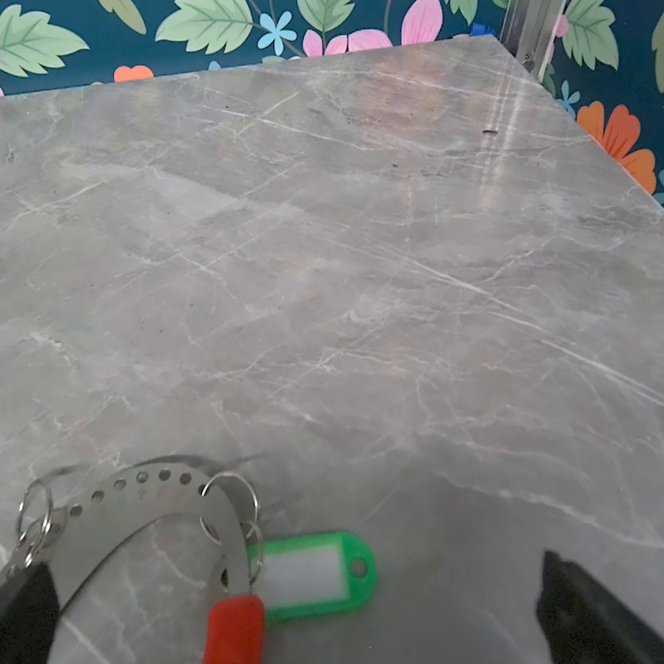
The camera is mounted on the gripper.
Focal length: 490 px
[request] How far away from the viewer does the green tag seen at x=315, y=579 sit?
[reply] Its depth is about 16.0 centimetres.
